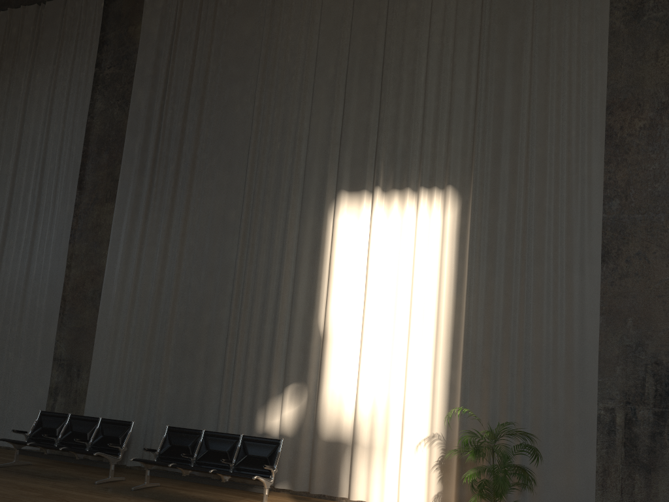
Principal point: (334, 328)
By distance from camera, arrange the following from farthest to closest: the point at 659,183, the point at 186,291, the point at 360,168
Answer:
the point at 186,291
the point at 360,168
the point at 659,183

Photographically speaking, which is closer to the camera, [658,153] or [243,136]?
[658,153]

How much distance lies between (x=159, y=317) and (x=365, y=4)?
5.86 m

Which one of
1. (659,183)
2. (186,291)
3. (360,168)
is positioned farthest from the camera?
(186,291)

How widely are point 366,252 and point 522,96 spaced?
294 cm

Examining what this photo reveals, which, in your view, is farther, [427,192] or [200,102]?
[200,102]

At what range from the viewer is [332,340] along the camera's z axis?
8162 millimetres

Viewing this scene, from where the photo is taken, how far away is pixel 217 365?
8.80 meters

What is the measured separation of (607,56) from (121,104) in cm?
804

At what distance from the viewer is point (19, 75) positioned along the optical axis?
445 inches

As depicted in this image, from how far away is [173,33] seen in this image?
10043mm

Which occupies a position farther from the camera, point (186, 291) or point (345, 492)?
point (186, 291)

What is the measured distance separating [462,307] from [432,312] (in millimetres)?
399

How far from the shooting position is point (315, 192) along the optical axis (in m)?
8.63

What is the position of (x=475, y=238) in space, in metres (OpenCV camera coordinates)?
(1.90, -1.21, 7.71)

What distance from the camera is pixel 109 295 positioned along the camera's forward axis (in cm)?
973

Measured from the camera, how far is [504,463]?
6566 mm

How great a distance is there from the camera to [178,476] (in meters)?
7.54

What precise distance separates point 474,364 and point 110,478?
5171 mm

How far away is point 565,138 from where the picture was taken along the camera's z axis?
748 centimetres

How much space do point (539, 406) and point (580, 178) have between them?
2.94m

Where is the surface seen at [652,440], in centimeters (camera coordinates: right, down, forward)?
(375, 132, 675)

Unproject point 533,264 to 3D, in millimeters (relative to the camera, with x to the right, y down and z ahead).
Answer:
(2563, -828, 7396)
